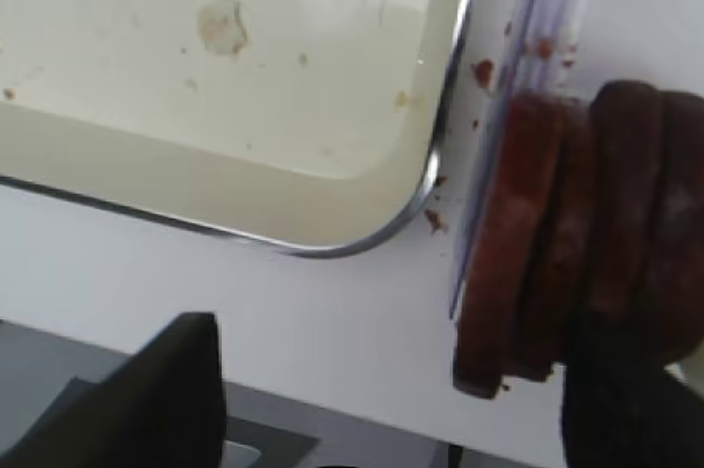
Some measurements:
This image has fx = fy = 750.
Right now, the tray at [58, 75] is 5.1 in from the gripper tips.
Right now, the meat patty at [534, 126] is 1.9 in from the gripper tips.
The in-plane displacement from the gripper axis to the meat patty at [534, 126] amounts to 1.0 in to the right and 1.3 in up.
